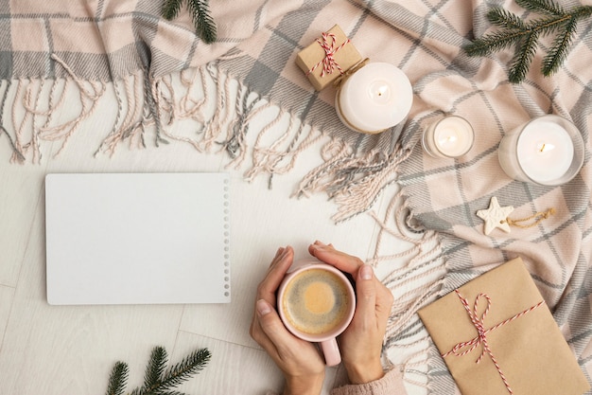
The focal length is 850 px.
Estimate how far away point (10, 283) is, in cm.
96.1
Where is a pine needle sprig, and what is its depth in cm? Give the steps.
Location: (185, 368)
Opposite edges: (160, 386), (209, 351)
Size in the image = √((209 - 160)² + (386 - 351)²) = 60 px
Physical size ≈ 6.8 cm
Depth = focal length · physical size / size in the image = 850 · 6.8 / 60 = 96.3 cm
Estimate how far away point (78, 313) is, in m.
0.967
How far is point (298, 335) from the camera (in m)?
0.896
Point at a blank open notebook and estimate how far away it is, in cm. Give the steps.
Location: (138, 238)
Opposite edges: (47, 238), (227, 238)
Size in the image = 227 - 47 = 180 px
Physical size ≈ 20.4 cm
Depth = focal length · physical size / size in the image = 850 · 20.4 / 180 = 96.3 cm
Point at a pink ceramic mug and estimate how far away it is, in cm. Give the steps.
Location: (317, 304)
Opposite edges: (302, 260), (336, 364)
Size in the image = √((336 - 302)² + (364 - 260)²) = 109 px
Physical size ≈ 11.6 cm
Depth = focal length · physical size / size in the image = 850 · 11.6 / 109 = 90.5 cm
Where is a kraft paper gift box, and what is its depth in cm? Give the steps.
Location: (328, 57)
Opposite edges: (306, 75), (349, 40)
Size in the image = √((349 - 306)² + (75 - 40)²) = 55 px
Physical size ≈ 6.2 cm
Depth = focal length · physical size / size in the image = 850 · 6.2 / 55 = 95.8 cm
